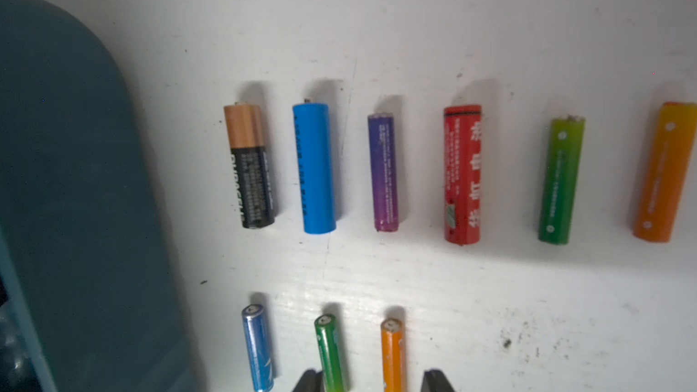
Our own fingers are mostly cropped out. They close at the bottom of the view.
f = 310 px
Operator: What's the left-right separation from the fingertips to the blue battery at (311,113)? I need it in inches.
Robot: For the blue battery at (311,113): 0.8 inches left.
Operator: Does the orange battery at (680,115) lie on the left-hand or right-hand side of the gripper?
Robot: Going by the photo, right.
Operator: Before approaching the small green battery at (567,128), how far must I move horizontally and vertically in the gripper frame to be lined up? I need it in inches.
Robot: Move the gripper 2.7 inches right and 2.6 inches up.
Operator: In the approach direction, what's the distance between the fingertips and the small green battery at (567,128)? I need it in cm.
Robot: Around 4.3 centimetres forward.
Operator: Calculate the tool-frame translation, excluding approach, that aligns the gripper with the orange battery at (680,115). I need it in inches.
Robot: Aligning the claw with the orange battery at (680,115) in the end effector's frame takes 3.9 inches right and 2.8 inches up.
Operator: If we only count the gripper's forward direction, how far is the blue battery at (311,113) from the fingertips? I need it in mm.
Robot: The blue battery at (311,113) is 57 millimetres ahead.
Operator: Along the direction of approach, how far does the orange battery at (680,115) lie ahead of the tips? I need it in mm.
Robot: About 39 millimetres.
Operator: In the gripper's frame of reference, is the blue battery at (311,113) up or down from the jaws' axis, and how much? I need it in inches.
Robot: The up/down move of the end effector in its own frame that lines it up with the blue battery at (311,113) is 2.6 inches up.
